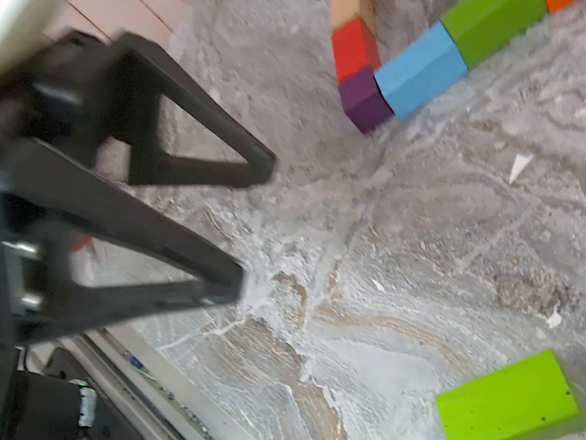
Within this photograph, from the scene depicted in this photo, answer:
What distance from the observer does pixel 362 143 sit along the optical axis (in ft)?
1.309

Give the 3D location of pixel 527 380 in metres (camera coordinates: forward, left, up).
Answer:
(0.222, -0.109, -0.069)

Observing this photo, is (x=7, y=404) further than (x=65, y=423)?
No

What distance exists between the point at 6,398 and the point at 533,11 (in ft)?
1.497

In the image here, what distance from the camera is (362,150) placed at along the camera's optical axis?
0.396 m

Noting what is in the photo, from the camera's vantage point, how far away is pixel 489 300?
0.279m

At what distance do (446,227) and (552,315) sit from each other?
0.086 metres

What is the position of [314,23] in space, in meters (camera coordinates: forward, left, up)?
(0.516, -0.024, 0.180)

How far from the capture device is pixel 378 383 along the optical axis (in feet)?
0.987

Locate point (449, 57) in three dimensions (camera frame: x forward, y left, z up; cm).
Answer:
(35.1, -11.0, 10.4)

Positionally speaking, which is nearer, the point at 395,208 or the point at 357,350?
the point at 357,350

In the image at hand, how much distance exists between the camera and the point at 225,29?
63.7 centimetres

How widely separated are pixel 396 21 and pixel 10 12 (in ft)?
1.105

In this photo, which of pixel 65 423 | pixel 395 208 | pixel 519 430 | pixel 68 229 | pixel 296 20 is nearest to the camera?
pixel 68 229

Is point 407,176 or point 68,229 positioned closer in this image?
point 68,229

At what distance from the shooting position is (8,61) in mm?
182

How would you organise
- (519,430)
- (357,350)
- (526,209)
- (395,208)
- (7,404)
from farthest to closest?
(7,404)
(395,208)
(357,350)
(526,209)
(519,430)

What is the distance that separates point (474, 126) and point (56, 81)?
0.838 feet

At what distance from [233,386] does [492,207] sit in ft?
0.720

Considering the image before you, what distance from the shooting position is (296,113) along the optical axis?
472 millimetres

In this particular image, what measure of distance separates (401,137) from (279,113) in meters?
0.151

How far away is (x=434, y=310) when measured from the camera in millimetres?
298

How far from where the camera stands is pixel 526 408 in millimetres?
217
